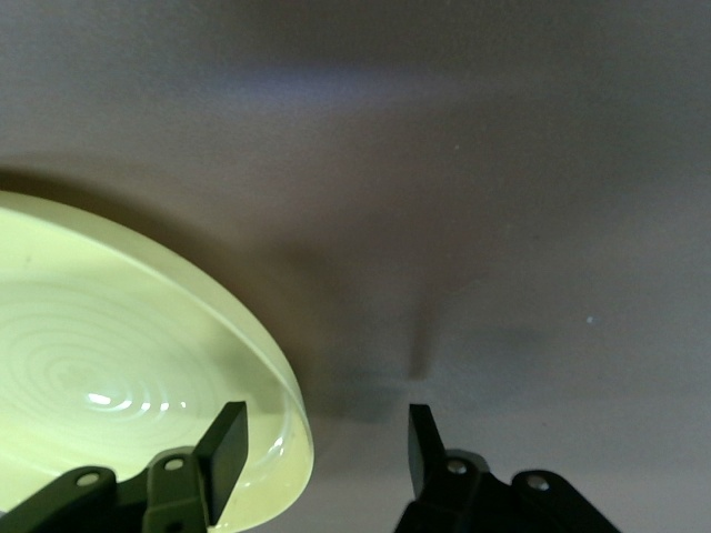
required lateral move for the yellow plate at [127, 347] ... left
